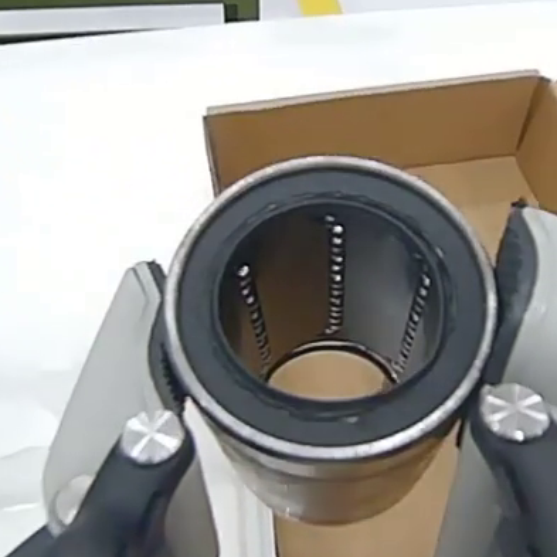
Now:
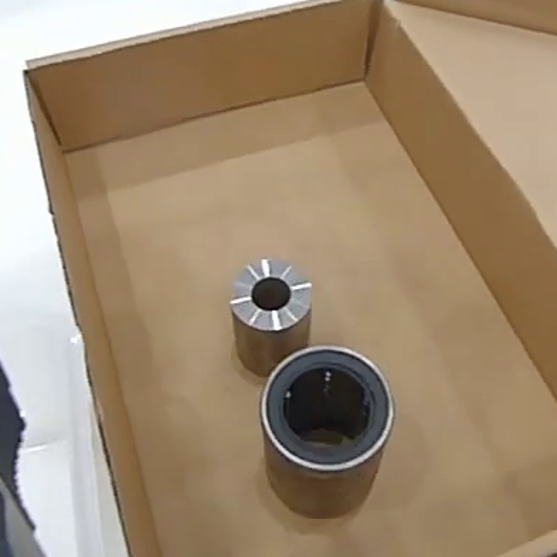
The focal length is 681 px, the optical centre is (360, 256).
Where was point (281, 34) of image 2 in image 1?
[445, 104]
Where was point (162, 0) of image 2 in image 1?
[320, 55]
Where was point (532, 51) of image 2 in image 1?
out of view
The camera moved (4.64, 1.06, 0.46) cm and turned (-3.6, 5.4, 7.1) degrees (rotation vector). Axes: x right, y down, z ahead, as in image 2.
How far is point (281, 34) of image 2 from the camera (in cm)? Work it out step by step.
Match in image 1: (445, 104)
Lens distortion: small
Corrected for the turn = (445, 104) rotated by (3.6, -5.4, -7.1) degrees = (359, 54)
Parallax in x = 359 − 281 = 78 px
Pixels from centre = 359 − 360 = -1 px
Depth = (focal length × move right − pixels from centre × move ahead) / parallax = (681 × 4.64 − (-1) × 0.46) / 78 = (3159.84 − (-0.46)) / 78 = 3160.3 / 78 = 40.5 cm
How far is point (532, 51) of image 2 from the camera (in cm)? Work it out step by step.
Match in image 1: out of view, so can't triangulate
Depth by eye ≈ 44.3 cm
